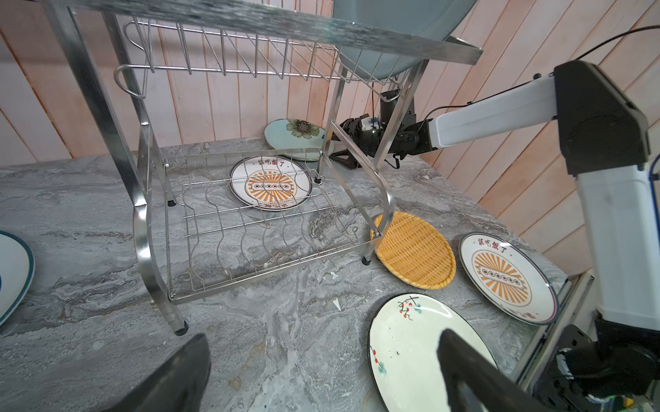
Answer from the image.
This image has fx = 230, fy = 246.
Taking depth into account, the surface at (406, 136) and the surface at (261, 171) are 32.6 centimeters apart.
Along the camera's viewing axis, the surface at (246, 388) is 27.9 centimeters out.
Seen from the camera, of the surface at (406, 136) and the surface at (416, 388) the further one is the surface at (406, 136).
The surface at (372, 294) has a depth from the camera of 39.9 centimeters.
The surface at (508, 331) is at a depth of 41.1 centimeters.
Of the surface at (261, 171) and the surface at (181, 375), the one with the larger depth is the surface at (261, 171).
